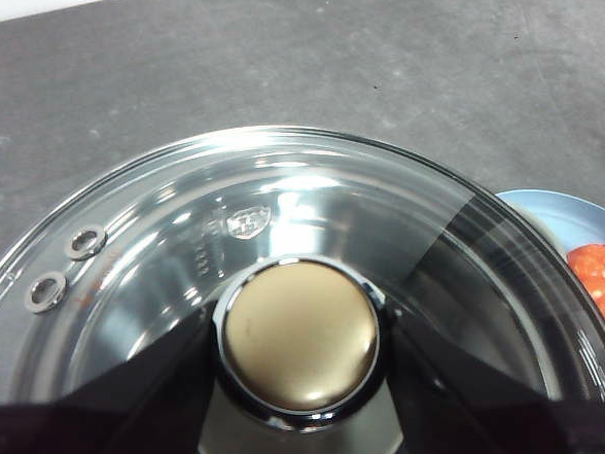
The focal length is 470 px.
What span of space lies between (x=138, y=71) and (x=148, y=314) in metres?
0.393

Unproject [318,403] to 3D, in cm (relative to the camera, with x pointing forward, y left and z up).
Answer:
(10.1, -0.3, -3.8)

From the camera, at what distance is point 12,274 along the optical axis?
0.561 feet

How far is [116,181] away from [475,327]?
159 mm

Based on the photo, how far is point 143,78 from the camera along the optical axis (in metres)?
0.497

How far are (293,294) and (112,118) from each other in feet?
1.338

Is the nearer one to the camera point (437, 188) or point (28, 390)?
point (28, 390)

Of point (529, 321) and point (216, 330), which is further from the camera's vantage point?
point (529, 321)

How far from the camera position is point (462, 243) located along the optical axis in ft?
0.645

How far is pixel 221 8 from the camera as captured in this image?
59.1 centimetres

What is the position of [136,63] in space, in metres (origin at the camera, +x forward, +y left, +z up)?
(0.513, 0.183, 0.180)

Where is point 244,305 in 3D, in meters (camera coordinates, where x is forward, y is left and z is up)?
(0.115, 0.014, -0.019)

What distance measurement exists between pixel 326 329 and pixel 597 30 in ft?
2.334

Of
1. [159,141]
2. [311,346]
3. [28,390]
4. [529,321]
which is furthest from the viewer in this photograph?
[159,141]

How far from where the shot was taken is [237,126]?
46.3 cm

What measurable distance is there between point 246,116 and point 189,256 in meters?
0.302

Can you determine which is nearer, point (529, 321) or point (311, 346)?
point (311, 346)

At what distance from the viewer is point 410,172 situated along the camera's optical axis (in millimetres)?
207

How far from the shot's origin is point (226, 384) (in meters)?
0.107

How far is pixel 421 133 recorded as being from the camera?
0.481 m

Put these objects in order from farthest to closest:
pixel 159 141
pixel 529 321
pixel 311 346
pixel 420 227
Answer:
pixel 159 141 → pixel 420 227 → pixel 529 321 → pixel 311 346

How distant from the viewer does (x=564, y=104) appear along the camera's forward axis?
526 millimetres

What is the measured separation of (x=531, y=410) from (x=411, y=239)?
14.5cm
